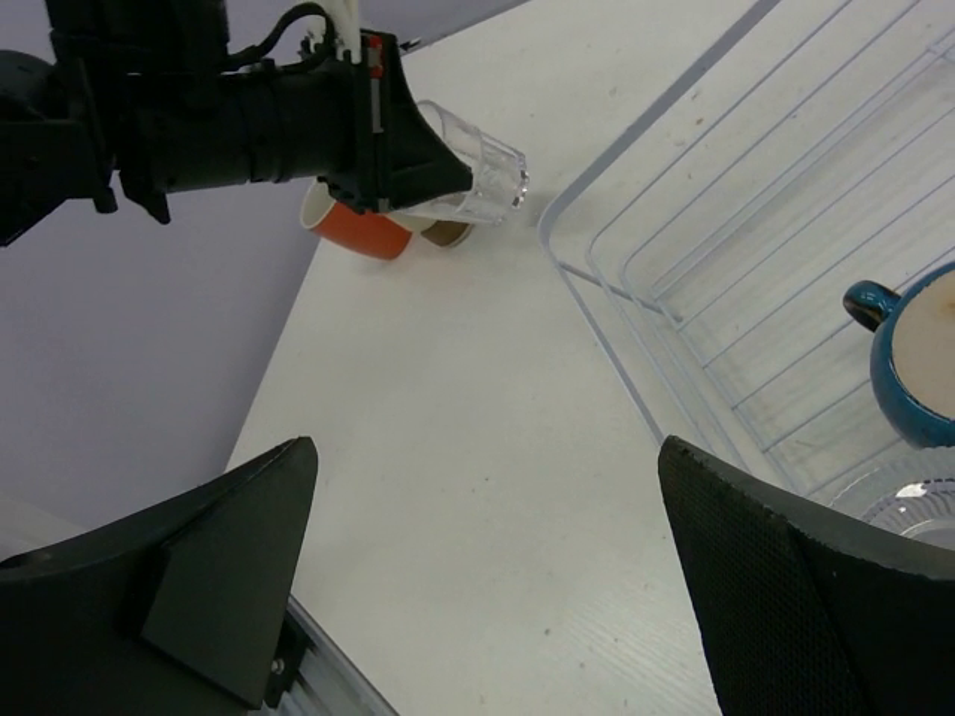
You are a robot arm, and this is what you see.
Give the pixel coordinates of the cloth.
No cloth in view, so I can't say.
